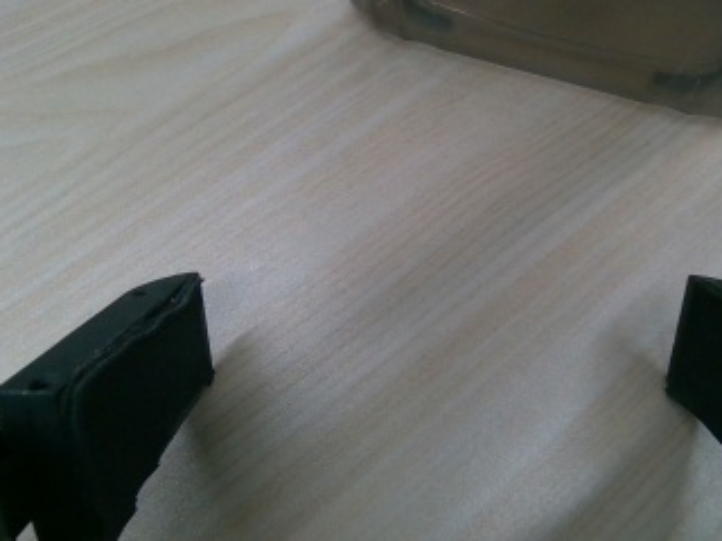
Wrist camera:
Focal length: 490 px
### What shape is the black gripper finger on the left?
It is a blocky wedge with flat faces and an angled top edge.

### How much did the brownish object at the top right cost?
Can't tell from the photo.

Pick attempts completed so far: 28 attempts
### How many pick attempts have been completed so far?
28 attempts.

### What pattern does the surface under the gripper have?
Streaky wood grain.

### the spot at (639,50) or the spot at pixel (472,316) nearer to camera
The spot at pixel (472,316).

